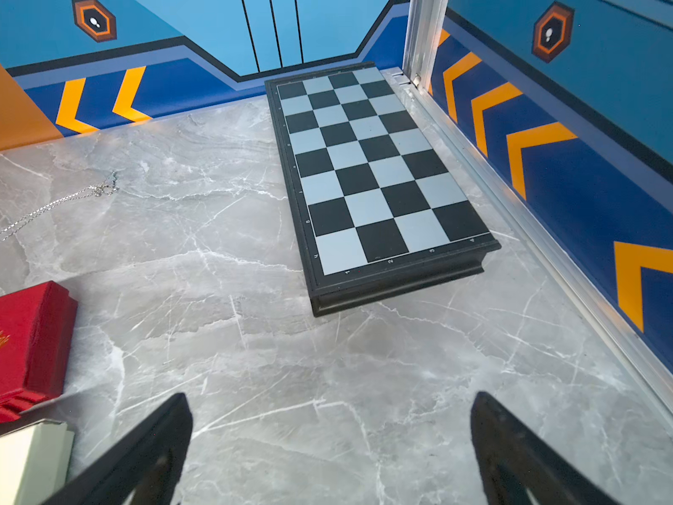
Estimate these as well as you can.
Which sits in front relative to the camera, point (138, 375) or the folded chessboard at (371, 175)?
Going with point (138, 375).
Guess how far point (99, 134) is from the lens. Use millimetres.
Looks like 400 millimetres.
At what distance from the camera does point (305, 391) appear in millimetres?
Estimated at 214 millimetres.
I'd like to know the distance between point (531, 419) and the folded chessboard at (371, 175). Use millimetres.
Somewhere around 218 millimetres.
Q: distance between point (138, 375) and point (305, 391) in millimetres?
They're about 135 millimetres apart.
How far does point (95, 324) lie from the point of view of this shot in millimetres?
246 millimetres from the camera.
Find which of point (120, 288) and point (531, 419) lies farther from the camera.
Probably point (120, 288).
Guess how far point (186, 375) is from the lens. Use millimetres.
Depth: 223 millimetres.
